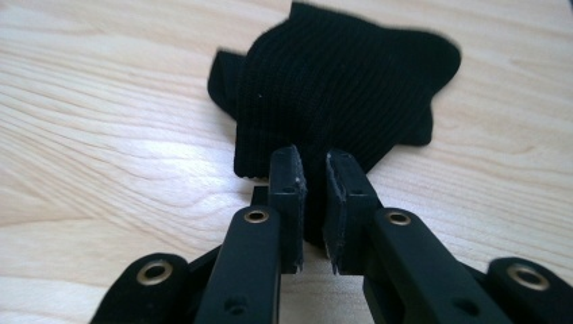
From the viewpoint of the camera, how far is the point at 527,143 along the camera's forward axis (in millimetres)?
140

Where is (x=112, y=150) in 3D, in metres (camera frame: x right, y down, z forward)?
(-0.075, -0.005, 0.127)

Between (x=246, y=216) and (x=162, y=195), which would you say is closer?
(x=246, y=216)

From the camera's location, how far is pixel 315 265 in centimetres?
10.7

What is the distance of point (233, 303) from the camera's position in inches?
1.94

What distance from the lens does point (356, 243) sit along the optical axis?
0.252 ft

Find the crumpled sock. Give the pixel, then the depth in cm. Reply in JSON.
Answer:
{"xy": [338, 87], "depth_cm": 11.2}

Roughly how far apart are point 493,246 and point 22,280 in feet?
0.56

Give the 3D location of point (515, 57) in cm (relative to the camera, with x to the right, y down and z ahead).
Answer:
(13.5, -6.2, 17.2)

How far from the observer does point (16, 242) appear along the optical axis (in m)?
0.11

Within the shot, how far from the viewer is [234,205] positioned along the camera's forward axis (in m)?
0.12

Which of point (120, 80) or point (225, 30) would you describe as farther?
point (225, 30)

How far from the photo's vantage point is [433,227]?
0.12 meters

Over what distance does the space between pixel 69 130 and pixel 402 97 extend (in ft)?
0.48

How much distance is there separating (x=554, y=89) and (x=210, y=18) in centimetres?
19.9

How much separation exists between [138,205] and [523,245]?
0.15 m

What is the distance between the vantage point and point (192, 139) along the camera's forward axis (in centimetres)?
13.2

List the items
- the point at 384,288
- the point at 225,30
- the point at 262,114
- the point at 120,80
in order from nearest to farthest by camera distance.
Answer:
1. the point at 384,288
2. the point at 262,114
3. the point at 120,80
4. the point at 225,30
